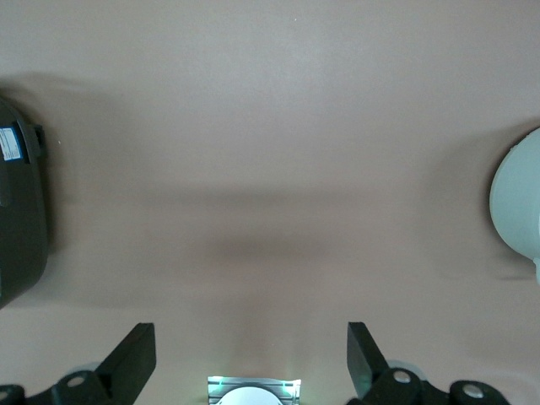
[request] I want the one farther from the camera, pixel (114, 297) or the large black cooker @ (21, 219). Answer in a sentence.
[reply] I think pixel (114, 297).
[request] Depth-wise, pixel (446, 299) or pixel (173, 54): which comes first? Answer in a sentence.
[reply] It's pixel (173, 54).
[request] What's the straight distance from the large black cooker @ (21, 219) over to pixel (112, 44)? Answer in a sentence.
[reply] I get 30.6 cm.
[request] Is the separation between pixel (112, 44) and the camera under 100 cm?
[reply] Yes
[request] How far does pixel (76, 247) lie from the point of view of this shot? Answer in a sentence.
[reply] The camera is 59.6 cm from pixel (76, 247).
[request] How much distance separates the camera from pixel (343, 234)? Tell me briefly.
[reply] Somewhere near 59.1 cm.
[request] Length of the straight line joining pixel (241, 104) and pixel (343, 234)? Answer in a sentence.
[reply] That's roughly 28.8 cm.
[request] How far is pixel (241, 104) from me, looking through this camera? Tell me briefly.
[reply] 53.4 cm, roughly.
